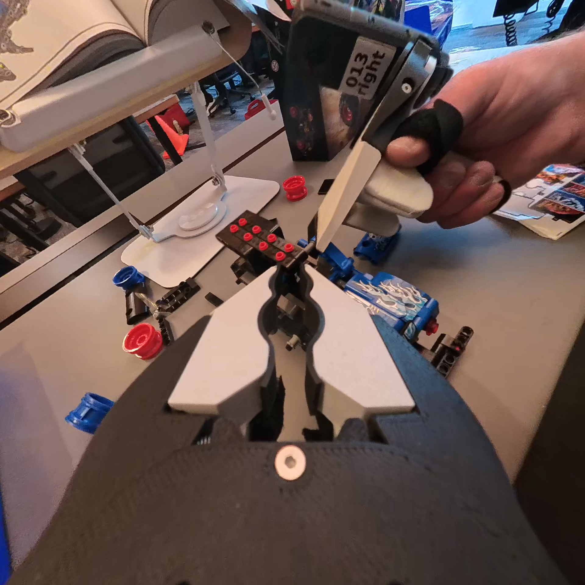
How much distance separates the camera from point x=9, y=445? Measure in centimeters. 22.1 centimeters
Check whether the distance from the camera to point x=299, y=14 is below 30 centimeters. yes
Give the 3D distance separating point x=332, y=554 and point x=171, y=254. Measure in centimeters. 35.4 centimeters
